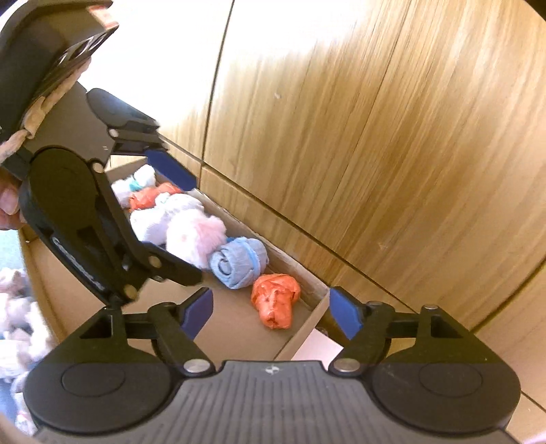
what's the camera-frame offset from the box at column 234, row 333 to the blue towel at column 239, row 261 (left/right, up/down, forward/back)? 0.2 in right, 2.5 in up, 0.2 in forward
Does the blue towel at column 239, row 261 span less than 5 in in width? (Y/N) Y
